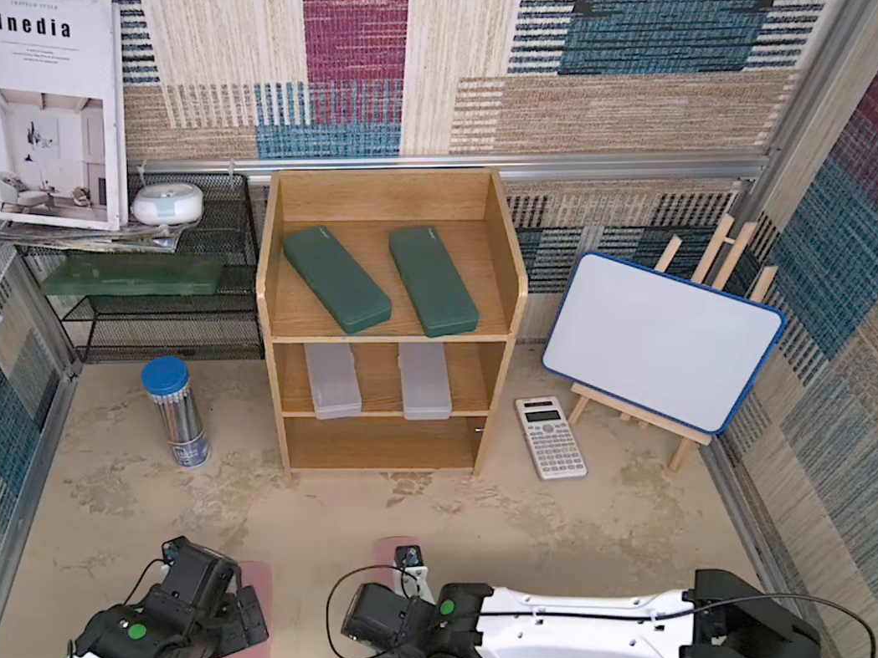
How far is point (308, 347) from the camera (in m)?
0.97
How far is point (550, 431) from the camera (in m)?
1.09
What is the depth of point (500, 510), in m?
1.01
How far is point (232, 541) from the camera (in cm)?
98.8
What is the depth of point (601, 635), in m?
0.50
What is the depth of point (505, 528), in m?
1.00
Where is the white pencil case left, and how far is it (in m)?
(334, 382), 0.933 m
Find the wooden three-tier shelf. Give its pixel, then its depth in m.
(399, 296), 0.858 m
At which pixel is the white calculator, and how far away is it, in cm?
(551, 441), 107.6 cm
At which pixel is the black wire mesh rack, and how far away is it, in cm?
(104, 329), 120.8 cm
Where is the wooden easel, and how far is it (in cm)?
(584, 395), 106.5 cm
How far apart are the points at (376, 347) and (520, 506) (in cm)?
34.4
